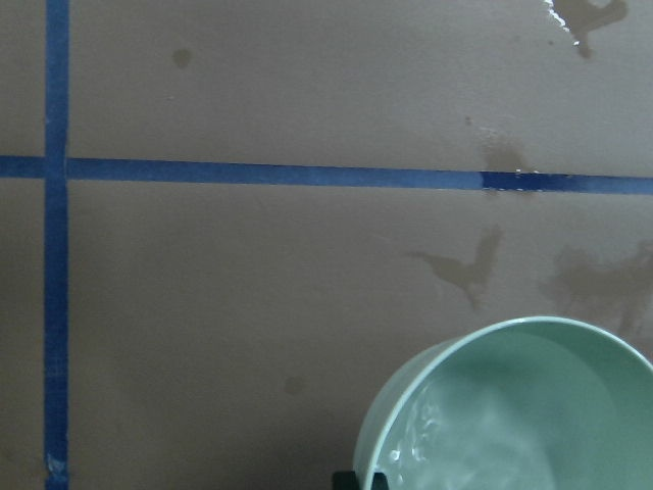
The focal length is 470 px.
The Euclidean distance from the surface at (617,108) to the surface at (157,382) measures 28.9 centimetres.
Along the camera's viewing axis, the surface at (612,60) is 27.3 centimetres out.
Relative to the camera, the surface at (151,342) sits at a depth of 21.8 centimetres.
In this photo, of the surface at (313,434) and the surface at (617,108), the more distant one is the surface at (617,108).
Taking depth into account, the surface at (313,434) and the surface at (612,60) are 26.6 centimetres apart.
